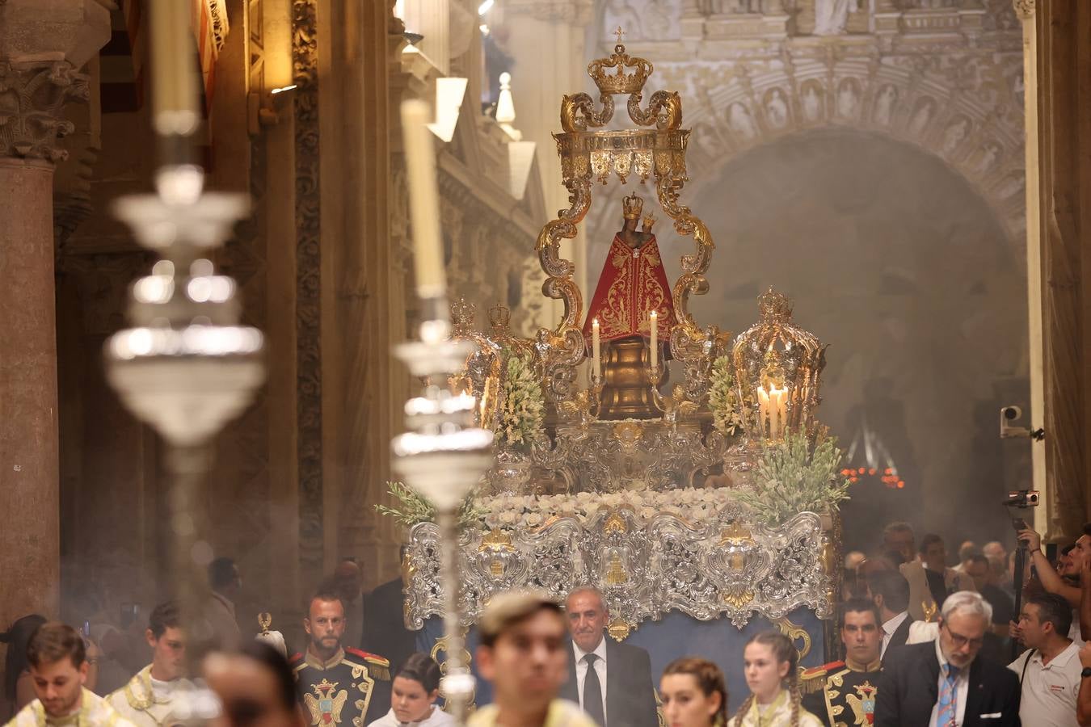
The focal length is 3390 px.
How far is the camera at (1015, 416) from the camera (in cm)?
2751.6
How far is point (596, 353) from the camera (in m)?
21.344
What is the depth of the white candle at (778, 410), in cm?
1928.1
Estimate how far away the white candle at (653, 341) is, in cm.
2104.7
